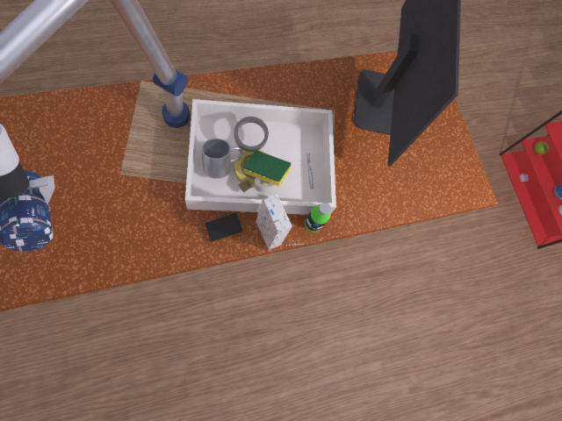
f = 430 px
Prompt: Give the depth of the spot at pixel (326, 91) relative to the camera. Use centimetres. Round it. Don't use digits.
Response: one hundred thirty-five centimetres

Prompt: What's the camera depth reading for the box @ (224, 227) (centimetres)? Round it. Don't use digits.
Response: one hundred fourteen centimetres

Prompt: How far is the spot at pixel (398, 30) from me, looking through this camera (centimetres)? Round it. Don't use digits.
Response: two hundred sixty-two centimetres

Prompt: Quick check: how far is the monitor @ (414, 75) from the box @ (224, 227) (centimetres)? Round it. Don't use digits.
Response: sixty-three centimetres

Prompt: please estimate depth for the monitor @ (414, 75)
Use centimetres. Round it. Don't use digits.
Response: one hundred ten centimetres

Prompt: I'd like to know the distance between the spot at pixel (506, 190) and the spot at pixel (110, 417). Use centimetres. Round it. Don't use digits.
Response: two hundred twenty-seven centimetres

